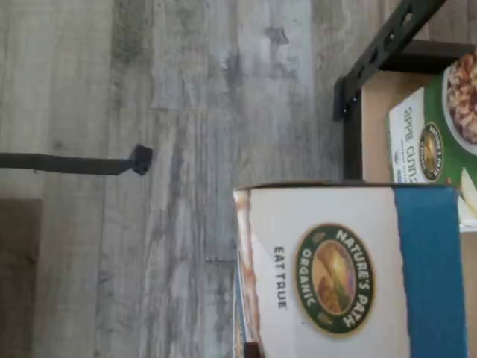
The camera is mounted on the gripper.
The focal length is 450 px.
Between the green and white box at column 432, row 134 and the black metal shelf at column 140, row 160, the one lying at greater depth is the black metal shelf.
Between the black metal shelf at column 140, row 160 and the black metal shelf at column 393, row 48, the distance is 298 millimetres.
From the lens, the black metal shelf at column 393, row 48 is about 387 millimetres away.
